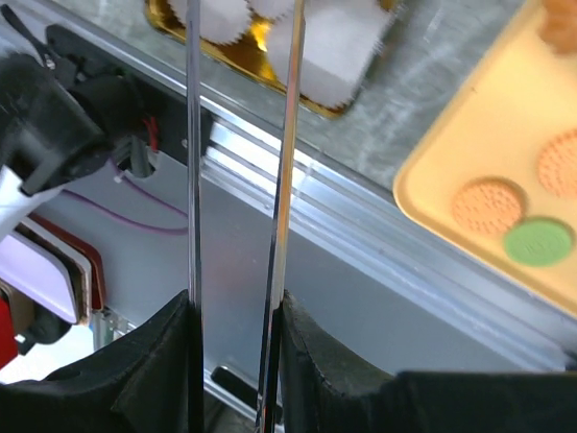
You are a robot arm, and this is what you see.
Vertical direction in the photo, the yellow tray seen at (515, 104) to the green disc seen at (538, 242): down.
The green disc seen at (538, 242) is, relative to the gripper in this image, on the right.
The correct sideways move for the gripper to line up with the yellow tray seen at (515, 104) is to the right.
